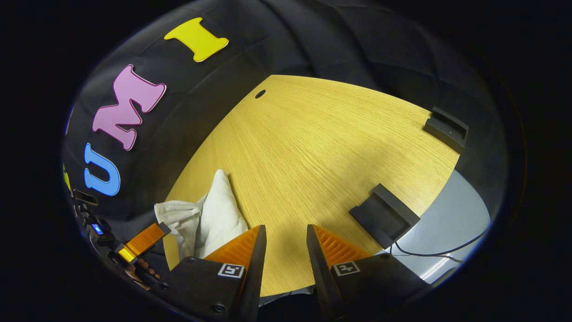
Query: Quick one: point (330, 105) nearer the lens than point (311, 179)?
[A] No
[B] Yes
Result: A
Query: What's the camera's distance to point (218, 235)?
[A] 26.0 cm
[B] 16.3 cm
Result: A
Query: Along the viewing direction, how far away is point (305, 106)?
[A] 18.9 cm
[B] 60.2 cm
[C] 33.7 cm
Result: C
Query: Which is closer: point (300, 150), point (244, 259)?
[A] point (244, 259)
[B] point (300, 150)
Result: A
